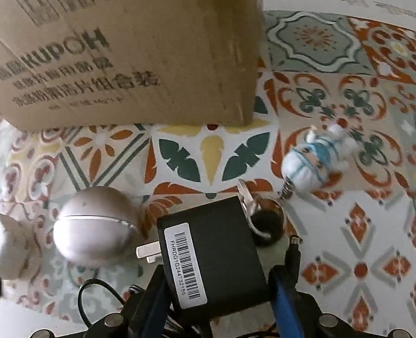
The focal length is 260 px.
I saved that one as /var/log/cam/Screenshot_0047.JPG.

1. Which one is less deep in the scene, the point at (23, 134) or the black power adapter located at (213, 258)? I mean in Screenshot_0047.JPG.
the black power adapter located at (213, 258)
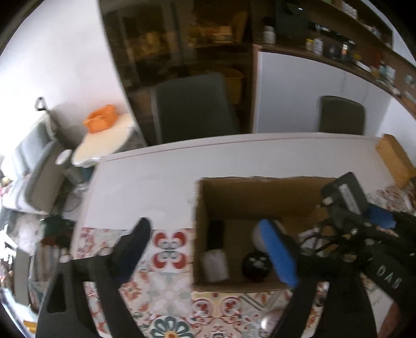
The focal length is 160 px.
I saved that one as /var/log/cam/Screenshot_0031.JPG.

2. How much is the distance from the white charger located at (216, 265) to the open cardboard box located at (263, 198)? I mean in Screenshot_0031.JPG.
13.6 cm
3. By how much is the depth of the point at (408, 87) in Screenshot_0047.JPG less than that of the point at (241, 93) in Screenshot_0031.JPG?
82.3 cm
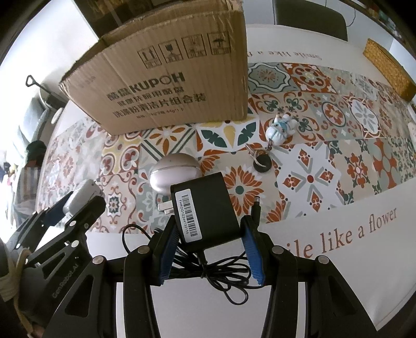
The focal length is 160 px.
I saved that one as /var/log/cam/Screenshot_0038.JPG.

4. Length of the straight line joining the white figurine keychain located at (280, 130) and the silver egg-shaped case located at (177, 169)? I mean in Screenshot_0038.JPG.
12.7 cm
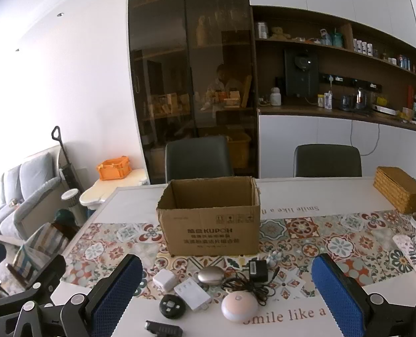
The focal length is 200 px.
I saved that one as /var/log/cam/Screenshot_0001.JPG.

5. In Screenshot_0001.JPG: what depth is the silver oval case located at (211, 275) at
40.1 cm
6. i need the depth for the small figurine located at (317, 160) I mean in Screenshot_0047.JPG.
12.8 cm
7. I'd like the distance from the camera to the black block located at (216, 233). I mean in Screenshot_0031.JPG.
29.7 cm
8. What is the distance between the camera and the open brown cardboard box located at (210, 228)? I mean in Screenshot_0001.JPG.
44.9 cm
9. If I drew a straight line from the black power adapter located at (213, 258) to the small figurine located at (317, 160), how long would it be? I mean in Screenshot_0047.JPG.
7.5 cm
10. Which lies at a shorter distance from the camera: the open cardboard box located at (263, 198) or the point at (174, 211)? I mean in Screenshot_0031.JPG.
the open cardboard box located at (263, 198)
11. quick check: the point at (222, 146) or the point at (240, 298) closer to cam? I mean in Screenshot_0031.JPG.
the point at (240, 298)
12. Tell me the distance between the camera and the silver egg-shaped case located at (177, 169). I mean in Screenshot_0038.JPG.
17.4 cm
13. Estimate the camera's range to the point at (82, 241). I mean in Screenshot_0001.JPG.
58.6 cm
